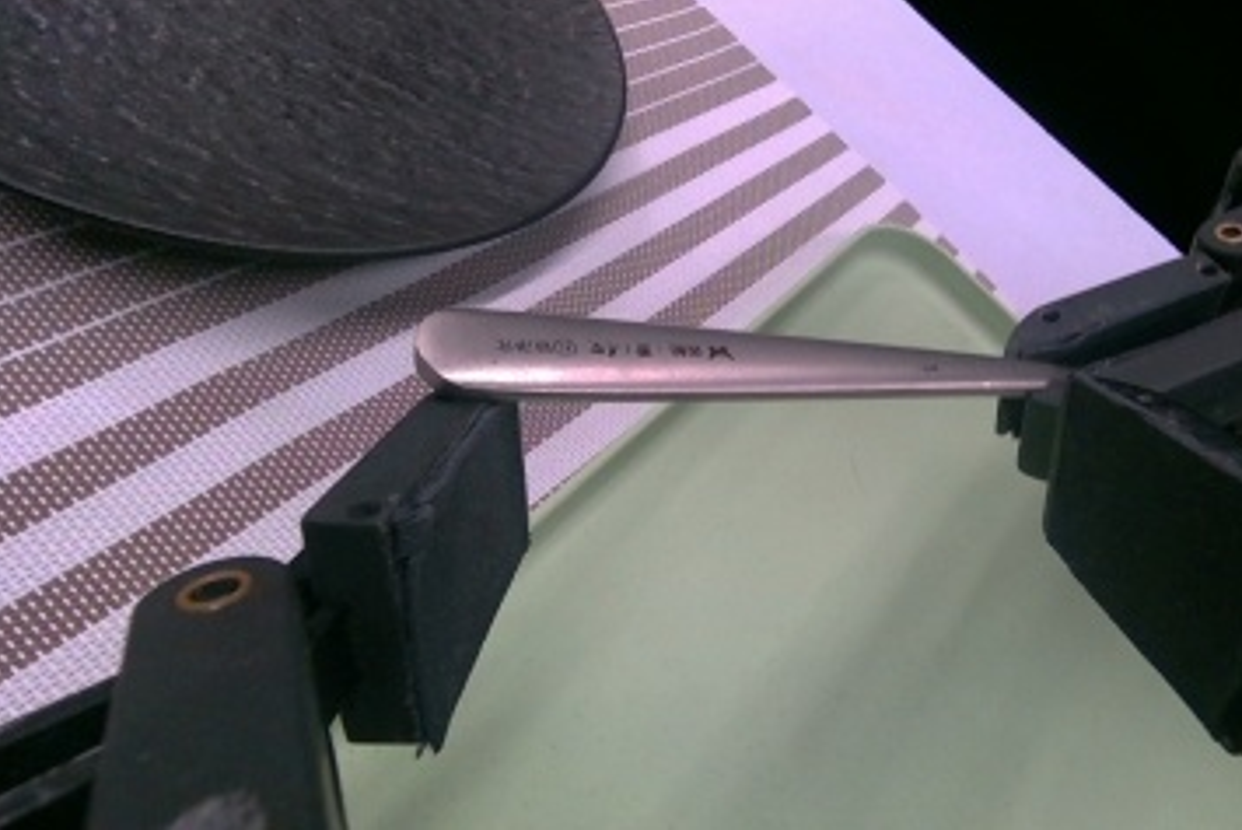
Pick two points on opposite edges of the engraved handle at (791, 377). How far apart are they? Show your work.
Physical span ≈ 7.7 cm
Endpoints: (413, 347), (1016, 395)
Apparent span = √((1016 − 413)² + (395 − 347)²) = 605 px
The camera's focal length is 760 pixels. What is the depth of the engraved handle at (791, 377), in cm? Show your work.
Distance from the camera = focal length × physical span / apparent span = 760 × 7.7 / 605 = 9.7 cm
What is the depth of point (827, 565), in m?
0.214
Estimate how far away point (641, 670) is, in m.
0.176
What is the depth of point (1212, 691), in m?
0.073
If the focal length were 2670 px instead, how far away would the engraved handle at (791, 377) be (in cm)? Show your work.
Distance from the camera = focal length × physical span / apparent span = 2670 × 7.7 / 605 = 34.0 cm
